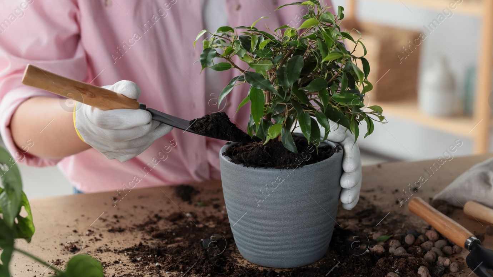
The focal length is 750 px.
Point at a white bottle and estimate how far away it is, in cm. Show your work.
Pixel: (437, 90)
Endpoints: (436, 116), (439, 58)
Apparent size = √((439 - 436)² + (116 - 58)²) = 58 px
Real size ≈ 14.9 cm
Distance from the camera = focal length · real size / apparent size = 750 · 14.9 / 58 = 192.7 cm
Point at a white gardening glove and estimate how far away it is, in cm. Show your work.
Pixel: (118, 125)
Endpoints: (74, 121), (172, 129)
Apparent size = √((172 - 74)² + (129 - 121)²) = 98 px
Real size ≈ 11.4 cm
Distance from the camera = focal length · real size / apparent size = 750 · 11.4 / 98 = 87.2 cm
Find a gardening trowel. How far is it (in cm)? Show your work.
Pixel: (113, 100)
Endpoints: (25, 74), (257, 139)
Apparent size = √((257 - 25)² + (139 - 74)²) = 241 px
Real size ≈ 25.9 cm
Distance from the camera = focal length · real size / apparent size = 750 · 25.9 / 241 = 80.6 cm
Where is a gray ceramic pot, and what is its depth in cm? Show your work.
Pixel: (282, 210)
Endpoints: (227, 211), (337, 208)
Apparent size = √((337 - 227)² + (211 - 208)²) = 110 px
Real size ≈ 12.3 cm
Distance from the camera = focal length · real size / apparent size = 750 · 12.3 / 110 = 83.9 cm
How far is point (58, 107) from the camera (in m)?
0.969
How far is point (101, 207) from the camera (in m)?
1.008
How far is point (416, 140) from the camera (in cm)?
234.5
